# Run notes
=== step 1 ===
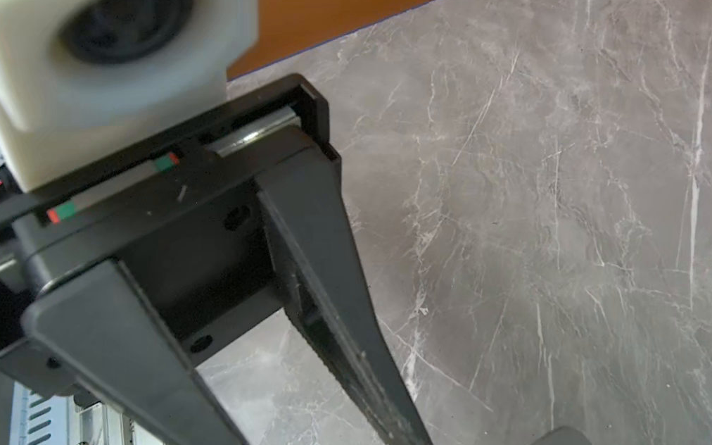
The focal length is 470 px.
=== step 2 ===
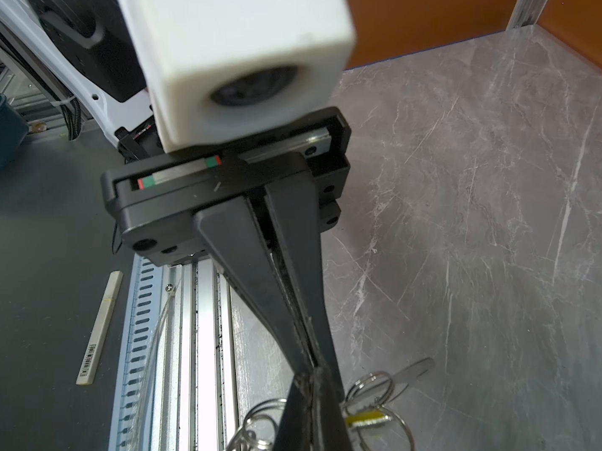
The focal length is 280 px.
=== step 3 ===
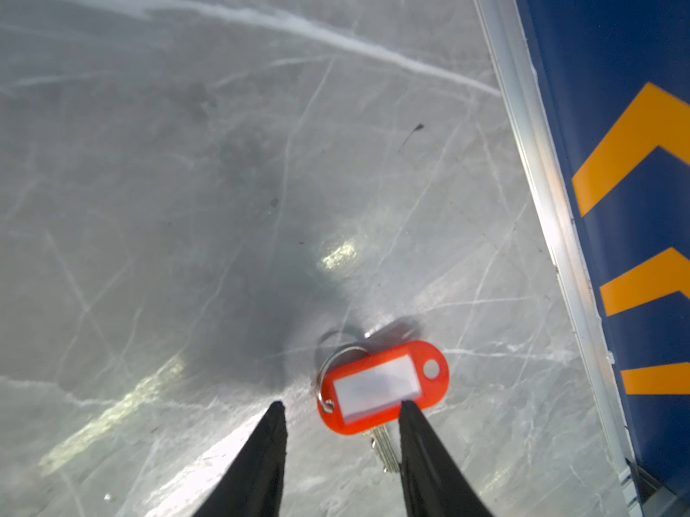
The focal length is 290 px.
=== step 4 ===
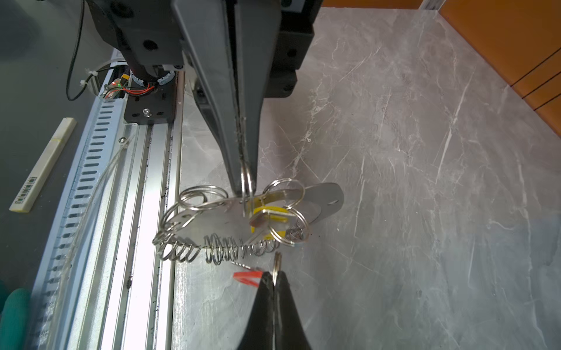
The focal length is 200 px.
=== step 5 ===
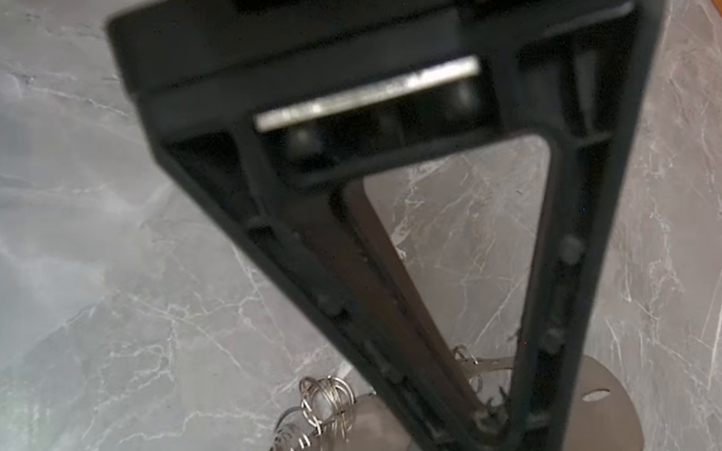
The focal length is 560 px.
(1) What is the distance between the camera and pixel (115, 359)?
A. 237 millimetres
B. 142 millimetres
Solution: A. 237 millimetres
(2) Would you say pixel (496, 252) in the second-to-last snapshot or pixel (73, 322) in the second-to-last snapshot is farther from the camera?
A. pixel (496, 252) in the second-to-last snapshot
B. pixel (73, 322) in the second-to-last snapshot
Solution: A. pixel (496, 252) in the second-to-last snapshot
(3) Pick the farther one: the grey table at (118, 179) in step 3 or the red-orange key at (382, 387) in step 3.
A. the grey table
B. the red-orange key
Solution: B. the red-orange key
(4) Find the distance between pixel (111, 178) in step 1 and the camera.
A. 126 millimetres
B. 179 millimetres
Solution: A. 126 millimetres
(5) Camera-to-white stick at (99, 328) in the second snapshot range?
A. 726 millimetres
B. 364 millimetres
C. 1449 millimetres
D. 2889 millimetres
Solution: B. 364 millimetres
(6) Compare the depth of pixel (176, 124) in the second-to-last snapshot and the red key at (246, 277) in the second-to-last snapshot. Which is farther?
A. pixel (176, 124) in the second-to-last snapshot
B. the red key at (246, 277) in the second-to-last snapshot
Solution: A. pixel (176, 124) in the second-to-last snapshot
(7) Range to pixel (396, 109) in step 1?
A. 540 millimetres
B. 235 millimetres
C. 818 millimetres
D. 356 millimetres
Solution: A. 540 millimetres
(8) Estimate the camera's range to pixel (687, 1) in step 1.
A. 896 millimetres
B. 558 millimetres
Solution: B. 558 millimetres
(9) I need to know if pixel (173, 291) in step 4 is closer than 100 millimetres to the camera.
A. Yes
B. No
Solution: B. No
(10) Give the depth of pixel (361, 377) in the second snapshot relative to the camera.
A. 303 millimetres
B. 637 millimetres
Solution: A. 303 millimetres
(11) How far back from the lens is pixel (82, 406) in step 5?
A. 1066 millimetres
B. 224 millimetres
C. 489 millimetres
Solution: B. 224 millimetres
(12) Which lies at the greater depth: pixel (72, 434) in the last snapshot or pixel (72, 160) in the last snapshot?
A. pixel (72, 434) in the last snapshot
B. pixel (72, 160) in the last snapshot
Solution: B. pixel (72, 160) in the last snapshot
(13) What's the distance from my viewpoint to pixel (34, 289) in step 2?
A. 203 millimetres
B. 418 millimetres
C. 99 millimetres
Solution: B. 418 millimetres
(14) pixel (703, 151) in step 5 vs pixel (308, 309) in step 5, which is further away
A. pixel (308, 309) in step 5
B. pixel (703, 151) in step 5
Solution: B. pixel (703, 151) in step 5
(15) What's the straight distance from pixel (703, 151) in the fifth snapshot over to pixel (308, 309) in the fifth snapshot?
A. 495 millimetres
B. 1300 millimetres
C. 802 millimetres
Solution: A. 495 millimetres
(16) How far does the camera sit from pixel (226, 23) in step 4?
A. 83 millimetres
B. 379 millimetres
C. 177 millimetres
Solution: A. 83 millimetres
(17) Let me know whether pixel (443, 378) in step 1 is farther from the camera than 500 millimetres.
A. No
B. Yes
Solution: A. No
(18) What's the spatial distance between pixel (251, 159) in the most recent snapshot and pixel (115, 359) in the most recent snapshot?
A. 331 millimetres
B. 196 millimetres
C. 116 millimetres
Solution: B. 196 millimetres
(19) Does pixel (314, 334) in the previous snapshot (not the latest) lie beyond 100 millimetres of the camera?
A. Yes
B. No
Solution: A. Yes
